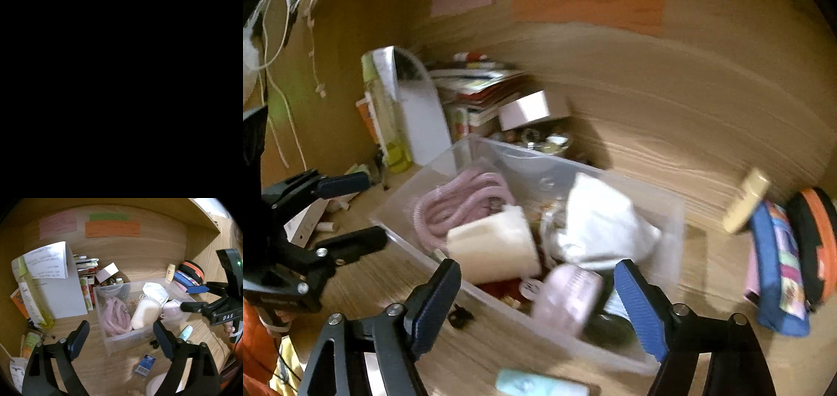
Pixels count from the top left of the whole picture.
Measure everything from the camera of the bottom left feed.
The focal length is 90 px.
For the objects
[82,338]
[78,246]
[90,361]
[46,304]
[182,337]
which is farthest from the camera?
[78,246]

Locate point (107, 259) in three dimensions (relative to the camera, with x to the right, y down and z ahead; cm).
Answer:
(-5.3, -13.7, 32.7)

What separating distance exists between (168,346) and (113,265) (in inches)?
10.37

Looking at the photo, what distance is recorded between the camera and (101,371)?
0.14 metres

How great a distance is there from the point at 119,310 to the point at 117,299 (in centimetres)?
3.9

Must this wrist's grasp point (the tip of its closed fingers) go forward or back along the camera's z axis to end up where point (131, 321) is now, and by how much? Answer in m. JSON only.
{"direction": "forward", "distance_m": 0.065}

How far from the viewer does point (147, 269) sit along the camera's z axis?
0.41 m

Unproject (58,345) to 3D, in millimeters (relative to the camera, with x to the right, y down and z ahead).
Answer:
(-55, 43, 60)

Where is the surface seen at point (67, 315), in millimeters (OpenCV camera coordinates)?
(-165, 59, 251)

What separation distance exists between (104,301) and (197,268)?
1.449 ft

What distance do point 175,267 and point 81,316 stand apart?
1.707ft

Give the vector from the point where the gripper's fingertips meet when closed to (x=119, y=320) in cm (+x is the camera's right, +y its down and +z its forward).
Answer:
(-0.4, 1.9, 7.2)

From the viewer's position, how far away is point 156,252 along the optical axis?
1.213 feet

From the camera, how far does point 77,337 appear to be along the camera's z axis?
7.4cm

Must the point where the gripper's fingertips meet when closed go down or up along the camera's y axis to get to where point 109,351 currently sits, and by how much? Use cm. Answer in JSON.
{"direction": "down", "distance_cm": 6.7}

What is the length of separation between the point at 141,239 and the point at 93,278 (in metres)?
0.25

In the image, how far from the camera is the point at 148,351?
177 millimetres

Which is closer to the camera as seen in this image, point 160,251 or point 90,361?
point 90,361

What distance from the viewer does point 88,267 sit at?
213 mm

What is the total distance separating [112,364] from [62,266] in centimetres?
21.0

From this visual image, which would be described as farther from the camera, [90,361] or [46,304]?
[46,304]

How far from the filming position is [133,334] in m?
0.14

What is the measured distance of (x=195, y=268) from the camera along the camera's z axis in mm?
326

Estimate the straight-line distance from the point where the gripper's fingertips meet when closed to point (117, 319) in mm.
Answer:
75

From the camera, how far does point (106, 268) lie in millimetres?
276

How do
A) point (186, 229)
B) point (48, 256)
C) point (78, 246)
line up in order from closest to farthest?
point (48, 256) < point (78, 246) < point (186, 229)

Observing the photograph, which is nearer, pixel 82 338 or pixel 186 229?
pixel 82 338
